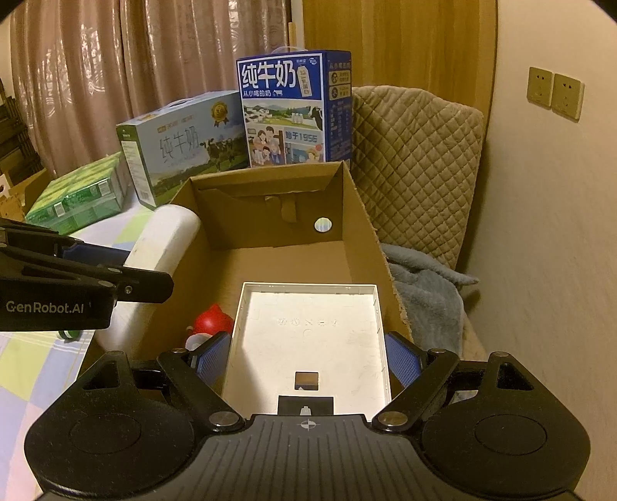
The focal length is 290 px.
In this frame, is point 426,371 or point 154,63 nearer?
point 426,371

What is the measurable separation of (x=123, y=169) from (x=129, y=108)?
0.94 meters

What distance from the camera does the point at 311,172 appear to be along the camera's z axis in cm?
36.1

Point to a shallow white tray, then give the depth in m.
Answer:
(309, 332), 0.151 m

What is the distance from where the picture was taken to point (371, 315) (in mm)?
157

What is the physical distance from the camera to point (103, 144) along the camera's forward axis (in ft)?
4.25

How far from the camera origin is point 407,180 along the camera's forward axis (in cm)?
66.1

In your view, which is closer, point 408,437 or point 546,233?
point 408,437

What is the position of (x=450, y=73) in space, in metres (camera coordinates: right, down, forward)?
(0.354, -0.484, 0.535)

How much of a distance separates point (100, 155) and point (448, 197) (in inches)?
72.77

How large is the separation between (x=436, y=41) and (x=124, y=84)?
149.0cm

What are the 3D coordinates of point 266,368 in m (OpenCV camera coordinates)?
(-0.021, 0.050, 0.136)

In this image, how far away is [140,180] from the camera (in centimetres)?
52.2

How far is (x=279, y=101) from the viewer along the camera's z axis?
493mm

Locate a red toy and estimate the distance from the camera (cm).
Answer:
(212, 318), 28.3 cm

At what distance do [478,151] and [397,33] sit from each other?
357 millimetres

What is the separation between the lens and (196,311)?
1.141 feet

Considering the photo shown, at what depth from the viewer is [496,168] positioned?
2.094ft
